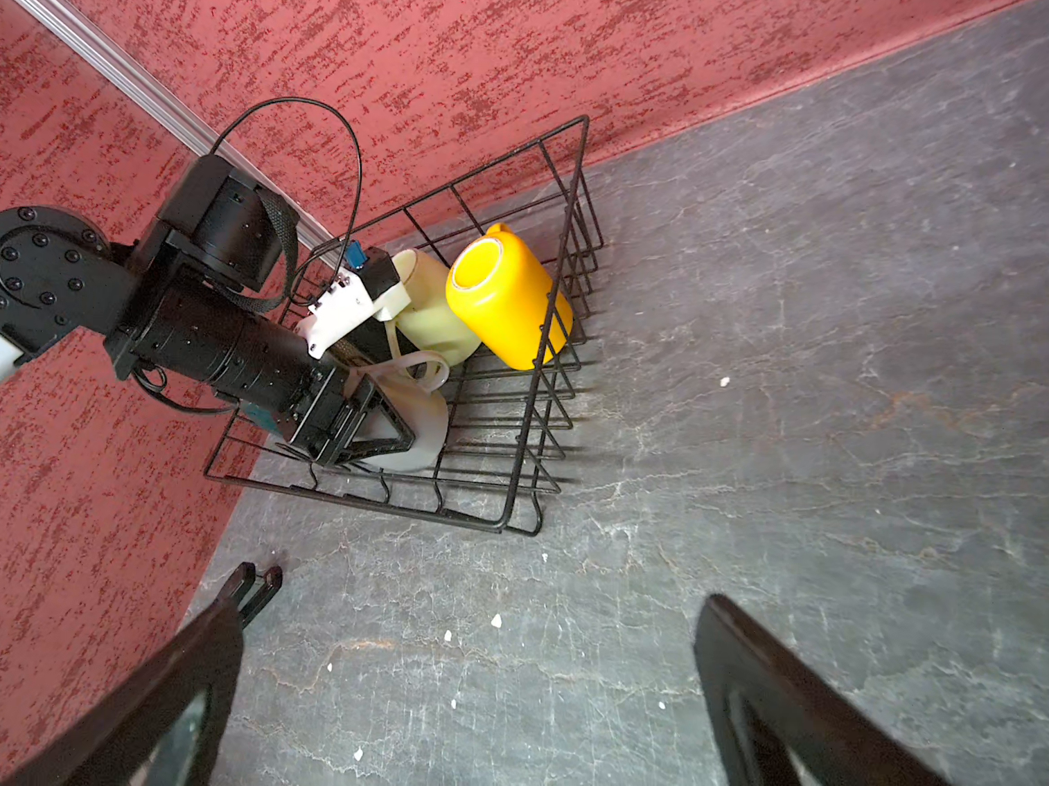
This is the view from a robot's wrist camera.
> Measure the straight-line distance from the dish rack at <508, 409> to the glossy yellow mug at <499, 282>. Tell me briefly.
roughly 14.0 centimeters
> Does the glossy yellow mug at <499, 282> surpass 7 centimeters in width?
yes
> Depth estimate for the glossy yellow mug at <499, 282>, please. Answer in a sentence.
It's 36.7 centimeters away.
